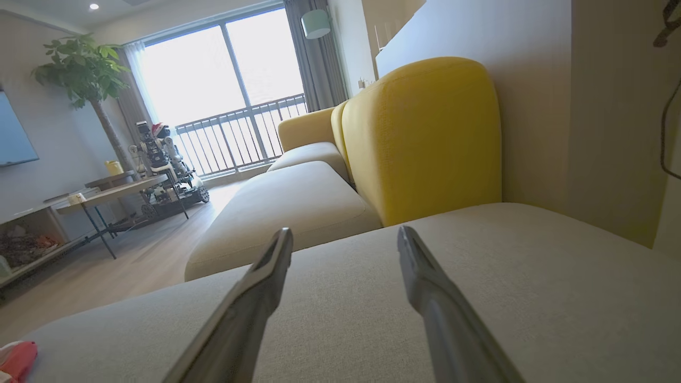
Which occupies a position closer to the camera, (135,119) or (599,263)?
(599,263)

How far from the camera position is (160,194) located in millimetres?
2903

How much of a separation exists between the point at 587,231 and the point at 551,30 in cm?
35.7

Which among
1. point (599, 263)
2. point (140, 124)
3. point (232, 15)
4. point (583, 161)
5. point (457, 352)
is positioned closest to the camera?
point (457, 352)

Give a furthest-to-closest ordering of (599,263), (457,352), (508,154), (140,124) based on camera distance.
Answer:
(140,124), (508,154), (599,263), (457,352)

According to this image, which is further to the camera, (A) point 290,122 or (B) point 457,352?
(A) point 290,122

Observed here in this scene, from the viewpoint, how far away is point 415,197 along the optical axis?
0.678m

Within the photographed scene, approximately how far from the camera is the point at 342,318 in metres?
0.307

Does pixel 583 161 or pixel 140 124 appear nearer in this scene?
pixel 583 161

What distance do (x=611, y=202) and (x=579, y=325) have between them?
464mm

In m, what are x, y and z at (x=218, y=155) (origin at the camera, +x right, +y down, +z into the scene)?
(-1.887, -0.899, 4.036)

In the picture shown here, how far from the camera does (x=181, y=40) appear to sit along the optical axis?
3.504 meters

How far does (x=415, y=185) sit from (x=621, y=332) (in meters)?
0.487

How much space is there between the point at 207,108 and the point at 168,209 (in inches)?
71.00

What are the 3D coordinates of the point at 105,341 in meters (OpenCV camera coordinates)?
(-0.351, 0.191, 0.376)

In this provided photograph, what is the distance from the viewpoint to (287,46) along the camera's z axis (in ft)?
11.781

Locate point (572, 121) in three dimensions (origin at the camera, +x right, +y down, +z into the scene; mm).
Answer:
(422, -167, 463)

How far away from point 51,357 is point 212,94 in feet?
13.648

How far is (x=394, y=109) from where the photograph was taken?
0.614 meters

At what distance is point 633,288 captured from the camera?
0.258m

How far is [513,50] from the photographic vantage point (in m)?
0.546

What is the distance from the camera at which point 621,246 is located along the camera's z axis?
33.2 cm

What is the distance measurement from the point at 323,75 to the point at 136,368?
3.846 metres
